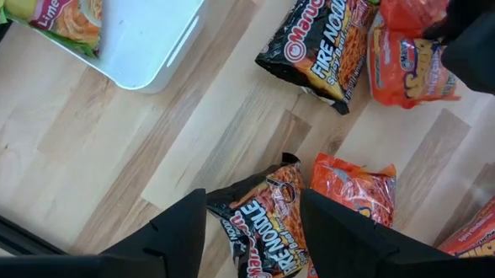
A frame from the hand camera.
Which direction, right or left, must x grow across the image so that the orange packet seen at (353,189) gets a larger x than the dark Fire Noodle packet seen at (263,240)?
right
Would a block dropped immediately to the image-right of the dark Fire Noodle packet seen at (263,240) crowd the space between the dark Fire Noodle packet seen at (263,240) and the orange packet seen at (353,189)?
yes
